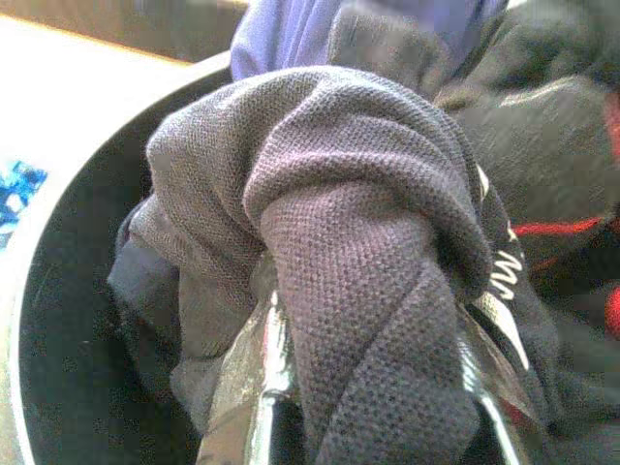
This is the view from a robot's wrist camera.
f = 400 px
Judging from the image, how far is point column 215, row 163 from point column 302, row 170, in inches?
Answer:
1.1
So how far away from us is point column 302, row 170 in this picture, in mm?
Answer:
65
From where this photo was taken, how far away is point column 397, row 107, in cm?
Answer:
6.9
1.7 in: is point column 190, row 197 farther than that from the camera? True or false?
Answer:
True
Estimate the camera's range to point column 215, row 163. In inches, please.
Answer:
3.3
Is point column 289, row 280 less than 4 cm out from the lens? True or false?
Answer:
False
